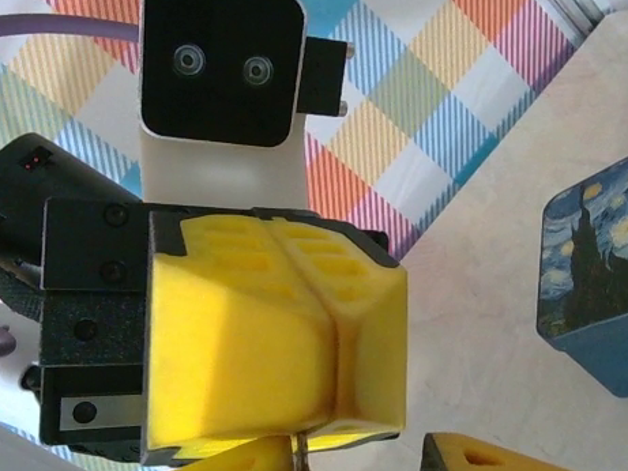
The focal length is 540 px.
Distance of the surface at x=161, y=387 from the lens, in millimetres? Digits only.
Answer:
92
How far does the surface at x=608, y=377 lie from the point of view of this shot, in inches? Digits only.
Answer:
12
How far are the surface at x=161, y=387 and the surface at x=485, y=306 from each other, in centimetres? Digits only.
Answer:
44
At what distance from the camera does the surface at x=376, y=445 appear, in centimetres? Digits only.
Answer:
49
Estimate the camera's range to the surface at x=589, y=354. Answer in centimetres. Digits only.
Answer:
29
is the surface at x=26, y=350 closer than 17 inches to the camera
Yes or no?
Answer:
yes
